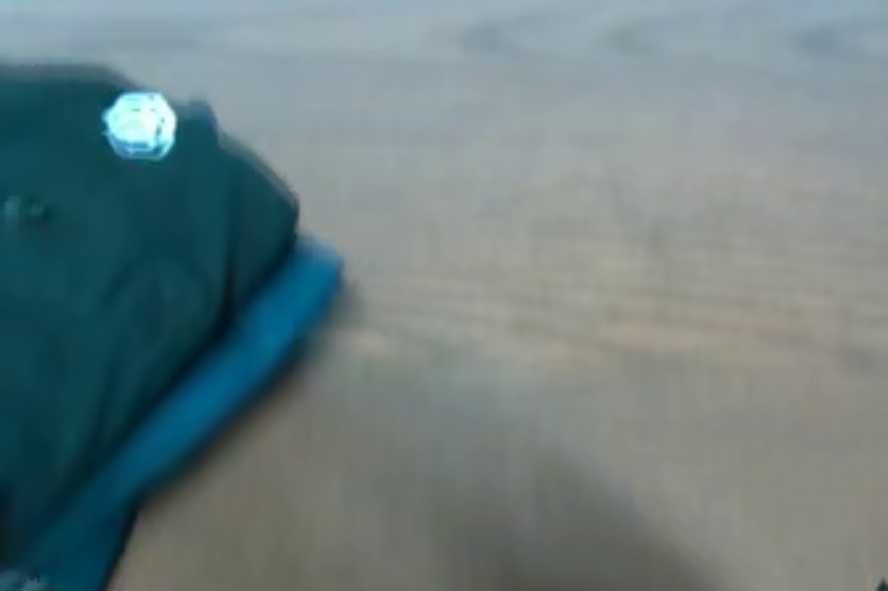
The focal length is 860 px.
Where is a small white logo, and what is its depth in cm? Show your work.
Pixel: (136, 117)
Endpoints: (107, 127), (176, 127)
Size in pixels = 176 - 107 = 69 px
Physical size ~ 2.1 cm
Depth = focal length * physical size / size in pixels = 860 * 2.1 / 69 = 26.2 cm
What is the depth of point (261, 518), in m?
0.292
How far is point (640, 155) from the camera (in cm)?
42.6
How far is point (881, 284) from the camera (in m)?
0.361
